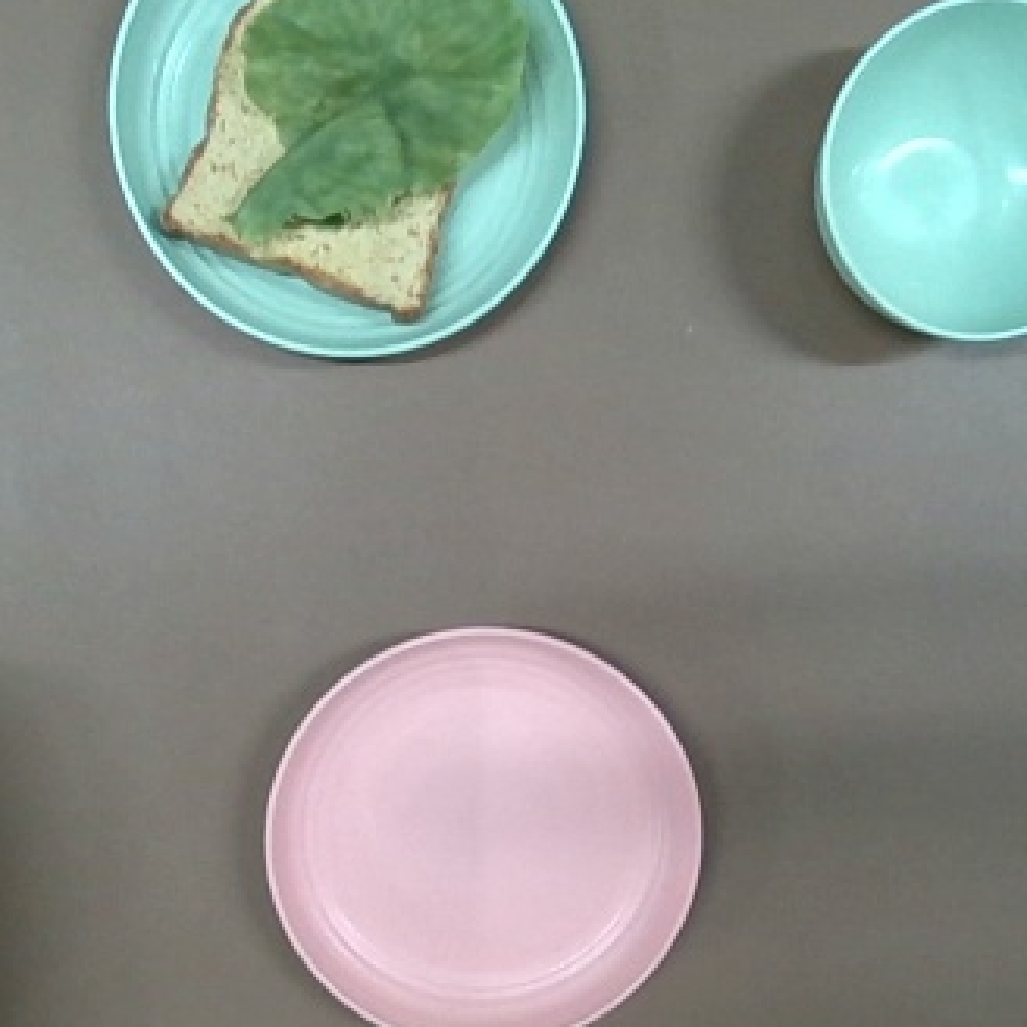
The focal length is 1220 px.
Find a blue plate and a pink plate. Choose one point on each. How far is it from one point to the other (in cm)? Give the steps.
Blue plate: pixel (511, 201), depth: about 52.7 cm
Pink plate: pixel (483, 821), depth: about 57.4 cm
Offset in the image plane: about 27.6 cm
Depth offset = 57.4 - 52.7 = 4.7 cm
Distance = sqrt(offset in the image plane^2 + depth offset^2) = sqrt(27.6^2 + 4.7^2) = 28.0 cm
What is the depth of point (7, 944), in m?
0.58
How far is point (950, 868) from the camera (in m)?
0.59
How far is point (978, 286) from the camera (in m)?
0.53
